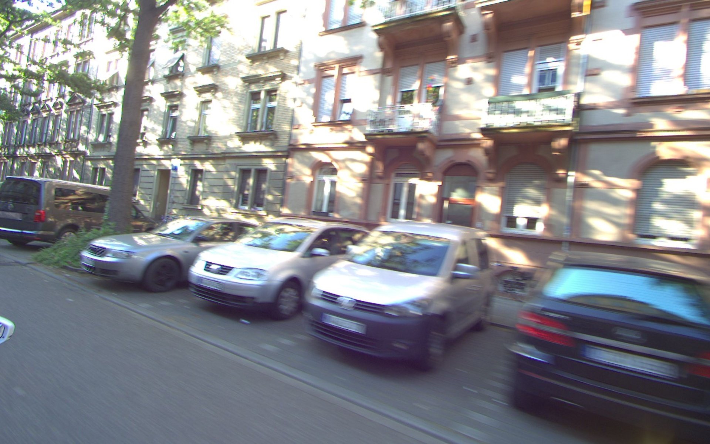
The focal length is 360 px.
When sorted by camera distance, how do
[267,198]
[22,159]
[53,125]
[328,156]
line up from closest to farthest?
1. [328,156]
2. [267,198]
3. [53,125]
4. [22,159]

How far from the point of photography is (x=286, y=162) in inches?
607

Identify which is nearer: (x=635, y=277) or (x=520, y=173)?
(x=635, y=277)

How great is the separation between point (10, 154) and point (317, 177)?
3450cm

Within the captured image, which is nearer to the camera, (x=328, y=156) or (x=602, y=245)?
(x=602, y=245)

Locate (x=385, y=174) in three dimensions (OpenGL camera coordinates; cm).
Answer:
(102, 199, -1305)

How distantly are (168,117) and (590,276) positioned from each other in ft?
74.0

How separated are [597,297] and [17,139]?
144 feet

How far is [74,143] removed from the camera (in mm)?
25944

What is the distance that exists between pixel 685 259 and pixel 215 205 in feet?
56.6

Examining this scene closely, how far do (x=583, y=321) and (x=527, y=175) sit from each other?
343 inches

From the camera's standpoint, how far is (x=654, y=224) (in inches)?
358

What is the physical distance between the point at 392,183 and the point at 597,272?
10133 millimetres

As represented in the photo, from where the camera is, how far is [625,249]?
30.1 ft

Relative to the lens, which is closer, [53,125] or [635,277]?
[635,277]

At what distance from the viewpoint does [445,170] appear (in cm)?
1208

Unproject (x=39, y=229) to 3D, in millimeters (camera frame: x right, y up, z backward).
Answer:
(-8006, 55, -9224)

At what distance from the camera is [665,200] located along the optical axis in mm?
9036

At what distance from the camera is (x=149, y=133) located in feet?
69.6

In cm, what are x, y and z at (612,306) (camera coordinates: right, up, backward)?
(215, -60, -306)

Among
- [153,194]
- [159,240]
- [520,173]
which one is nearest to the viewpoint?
[159,240]

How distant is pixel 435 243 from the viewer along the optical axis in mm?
5365

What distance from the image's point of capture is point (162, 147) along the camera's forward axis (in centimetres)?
2045
